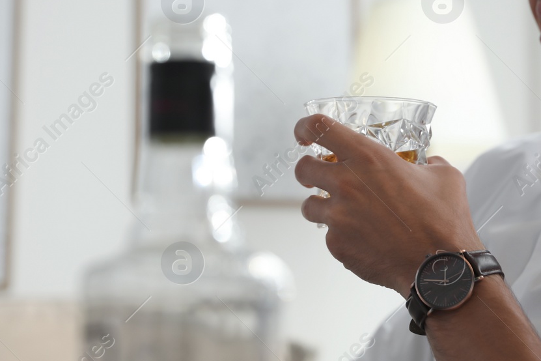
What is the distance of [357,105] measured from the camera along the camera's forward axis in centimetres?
89

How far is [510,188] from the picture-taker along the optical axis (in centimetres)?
128

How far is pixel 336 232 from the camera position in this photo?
3.04ft

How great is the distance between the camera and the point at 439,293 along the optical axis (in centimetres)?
85

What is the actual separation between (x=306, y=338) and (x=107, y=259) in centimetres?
242

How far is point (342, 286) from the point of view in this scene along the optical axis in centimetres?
281

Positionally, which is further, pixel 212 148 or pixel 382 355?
pixel 382 355

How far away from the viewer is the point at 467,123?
7.27ft

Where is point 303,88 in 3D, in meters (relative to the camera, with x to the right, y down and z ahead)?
(0.10, -0.29, 2.81)

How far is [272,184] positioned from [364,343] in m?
0.57

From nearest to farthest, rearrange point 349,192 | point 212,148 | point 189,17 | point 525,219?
point 212,148
point 349,192
point 525,219
point 189,17

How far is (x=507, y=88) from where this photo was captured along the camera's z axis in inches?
116

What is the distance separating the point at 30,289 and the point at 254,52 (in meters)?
0.99

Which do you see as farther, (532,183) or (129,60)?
(129,60)

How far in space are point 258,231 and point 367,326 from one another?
1.50ft

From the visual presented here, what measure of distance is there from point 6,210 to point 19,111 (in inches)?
11.8

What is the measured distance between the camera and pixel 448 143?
219 cm

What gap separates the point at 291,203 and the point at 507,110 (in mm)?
805

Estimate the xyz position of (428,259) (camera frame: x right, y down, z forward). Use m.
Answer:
(0.15, 0.08, 0.86)

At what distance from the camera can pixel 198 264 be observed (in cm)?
41

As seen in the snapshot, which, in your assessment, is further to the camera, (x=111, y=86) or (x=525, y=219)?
(x=111, y=86)

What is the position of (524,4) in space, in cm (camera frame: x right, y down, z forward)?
(86, -59, 292)

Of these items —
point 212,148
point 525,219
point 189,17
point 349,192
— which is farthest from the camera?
point 189,17
